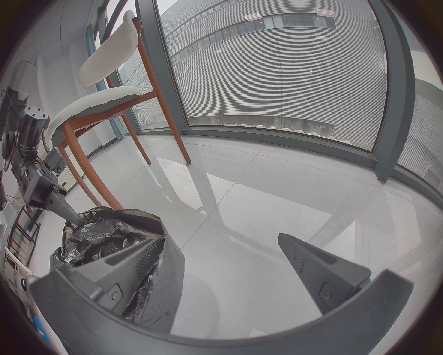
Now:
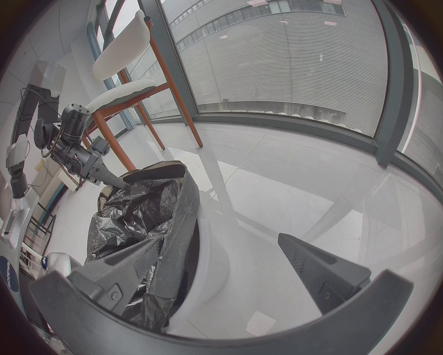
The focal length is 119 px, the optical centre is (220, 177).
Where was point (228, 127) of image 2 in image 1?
[219, 141]
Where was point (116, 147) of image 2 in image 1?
[88, 164]
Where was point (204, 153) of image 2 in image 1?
[193, 170]
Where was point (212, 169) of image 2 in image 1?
[200, 190]
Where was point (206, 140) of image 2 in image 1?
[196, 156]
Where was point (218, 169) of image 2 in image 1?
[206, 190]
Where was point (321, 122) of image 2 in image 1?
[315, 136]
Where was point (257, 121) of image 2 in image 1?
[249, 136]
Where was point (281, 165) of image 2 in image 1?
[277, 185]
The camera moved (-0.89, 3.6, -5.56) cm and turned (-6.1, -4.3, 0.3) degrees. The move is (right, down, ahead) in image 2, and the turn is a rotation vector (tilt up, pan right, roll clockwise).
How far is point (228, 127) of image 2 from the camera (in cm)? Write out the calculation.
Match in image 1: (219, 141)
Lens distortion: small
With the camera's turn undone = (219, 141) rotated by (6.1, 4.3, -0.3) degrees = (228, 127)
Parallax in x = 228 - 228 = 0 px, too small to triangulate
Estimated depth ≈ 80.8 cm
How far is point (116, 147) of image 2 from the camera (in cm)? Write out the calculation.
Match in image 1: (88, 164)
Lens distortion: too large to triangulate
Estimated depth ≈ 27.6 cm
